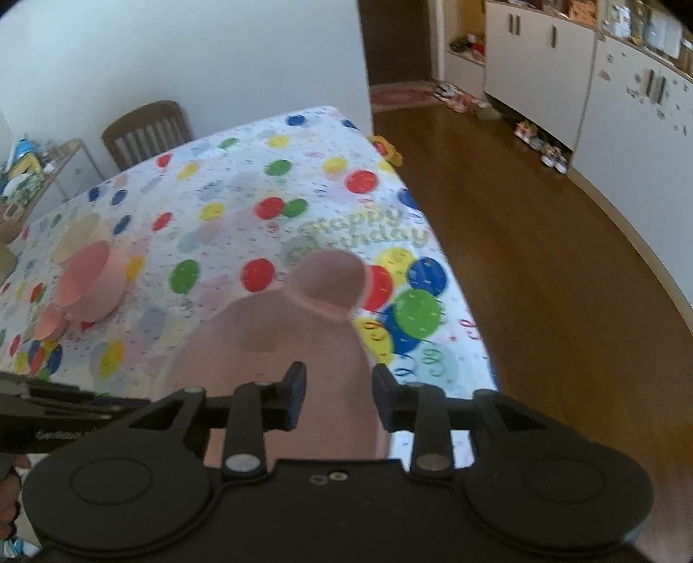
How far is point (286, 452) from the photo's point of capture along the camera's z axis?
209 mm

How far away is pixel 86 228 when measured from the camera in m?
0.42

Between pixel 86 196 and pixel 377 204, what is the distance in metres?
0.70

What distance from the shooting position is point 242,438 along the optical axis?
6.5cm

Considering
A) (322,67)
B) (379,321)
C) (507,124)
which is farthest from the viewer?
(507,124)

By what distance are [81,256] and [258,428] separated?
0.46 m

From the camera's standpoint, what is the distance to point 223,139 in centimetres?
58.6

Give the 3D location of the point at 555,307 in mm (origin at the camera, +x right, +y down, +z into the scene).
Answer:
(854, 50, 1067)

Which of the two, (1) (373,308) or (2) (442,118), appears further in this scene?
(2) (442,118)

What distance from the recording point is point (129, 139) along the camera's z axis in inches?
41.57

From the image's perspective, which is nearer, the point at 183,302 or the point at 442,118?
the point at 183,302

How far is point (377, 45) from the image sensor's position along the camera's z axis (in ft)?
7.30

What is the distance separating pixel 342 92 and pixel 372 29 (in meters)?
1.72

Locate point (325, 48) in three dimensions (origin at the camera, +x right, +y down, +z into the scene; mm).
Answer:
(-55, -991, 1019)

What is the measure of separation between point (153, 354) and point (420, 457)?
0.33 m

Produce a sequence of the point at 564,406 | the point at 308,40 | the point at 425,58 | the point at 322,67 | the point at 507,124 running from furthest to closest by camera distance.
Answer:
the point at 425,58 → the point at 507,124 → the point at 322,67 → the point at 308,40 → the point at 564,406

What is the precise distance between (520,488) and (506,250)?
1.42m

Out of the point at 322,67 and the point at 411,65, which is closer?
the point at 322,67

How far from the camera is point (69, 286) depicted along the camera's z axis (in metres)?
0.34

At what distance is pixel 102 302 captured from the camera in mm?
323

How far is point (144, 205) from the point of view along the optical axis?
1.604ft

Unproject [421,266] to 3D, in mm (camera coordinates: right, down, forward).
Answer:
(83, -29, 320)

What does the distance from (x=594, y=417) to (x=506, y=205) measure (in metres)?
1.09
